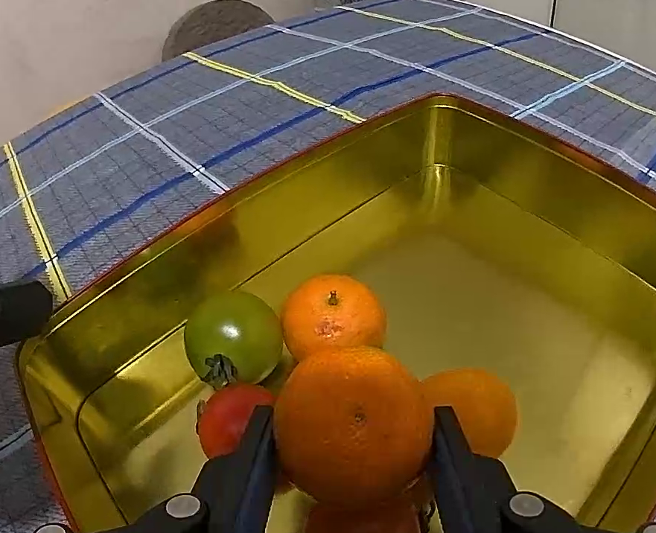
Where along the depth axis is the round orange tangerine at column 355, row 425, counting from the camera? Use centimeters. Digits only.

9.3

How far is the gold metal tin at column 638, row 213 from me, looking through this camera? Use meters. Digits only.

0.170

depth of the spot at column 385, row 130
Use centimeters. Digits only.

21.4

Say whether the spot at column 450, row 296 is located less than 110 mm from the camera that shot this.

no

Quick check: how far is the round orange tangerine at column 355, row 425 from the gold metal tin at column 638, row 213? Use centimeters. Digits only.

16.5

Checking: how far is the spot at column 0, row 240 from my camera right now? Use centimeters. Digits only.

26.0

